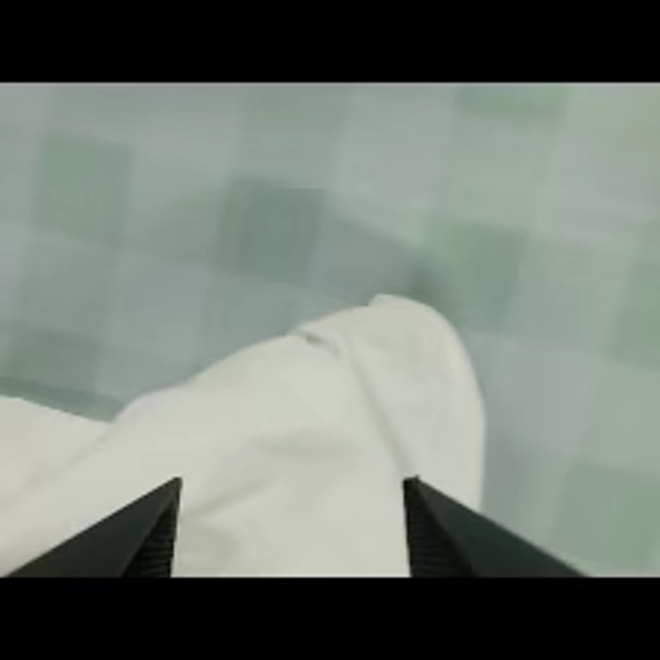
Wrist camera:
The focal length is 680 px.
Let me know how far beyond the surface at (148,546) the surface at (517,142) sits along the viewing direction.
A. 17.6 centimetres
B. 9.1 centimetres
B
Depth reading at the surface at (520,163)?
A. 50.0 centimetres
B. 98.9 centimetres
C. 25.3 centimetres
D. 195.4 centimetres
C
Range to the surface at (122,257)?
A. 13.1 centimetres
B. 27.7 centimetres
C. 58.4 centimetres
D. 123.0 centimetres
B
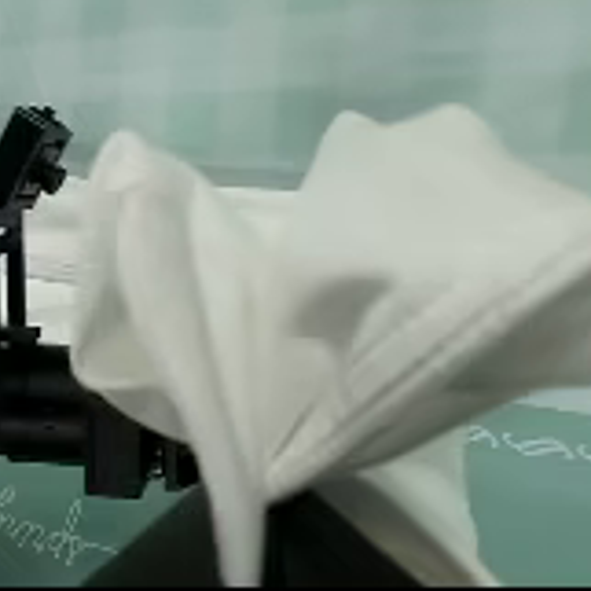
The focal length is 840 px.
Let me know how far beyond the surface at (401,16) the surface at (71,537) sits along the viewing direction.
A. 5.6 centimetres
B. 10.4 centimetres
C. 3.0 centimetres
B
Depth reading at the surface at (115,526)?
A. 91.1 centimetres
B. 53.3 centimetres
B
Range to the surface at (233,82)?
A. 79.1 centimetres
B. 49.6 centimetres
B
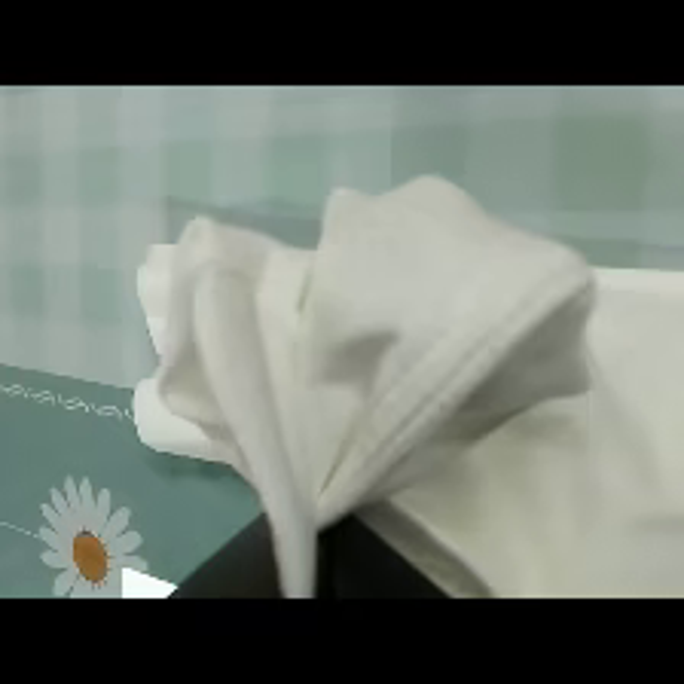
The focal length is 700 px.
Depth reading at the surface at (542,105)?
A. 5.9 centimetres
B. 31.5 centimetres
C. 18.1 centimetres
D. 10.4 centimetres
B
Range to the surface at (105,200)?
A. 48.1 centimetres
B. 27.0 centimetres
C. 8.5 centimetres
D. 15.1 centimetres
A
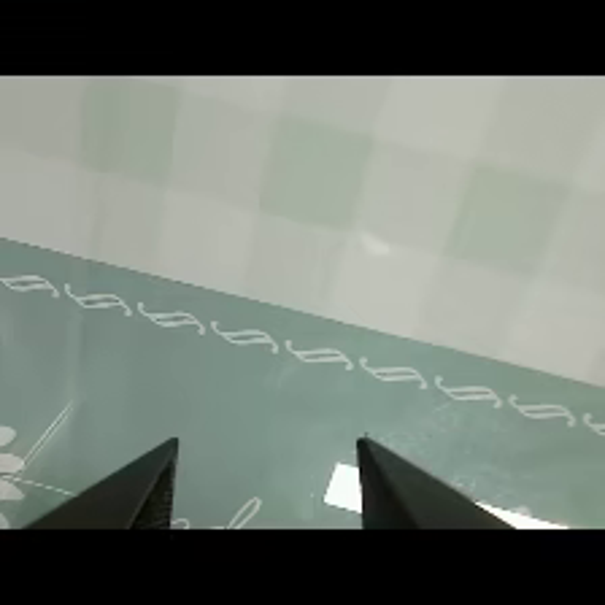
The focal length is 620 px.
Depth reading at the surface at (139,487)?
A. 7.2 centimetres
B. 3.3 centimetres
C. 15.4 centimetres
C
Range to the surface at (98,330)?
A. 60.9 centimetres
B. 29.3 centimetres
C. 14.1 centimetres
B
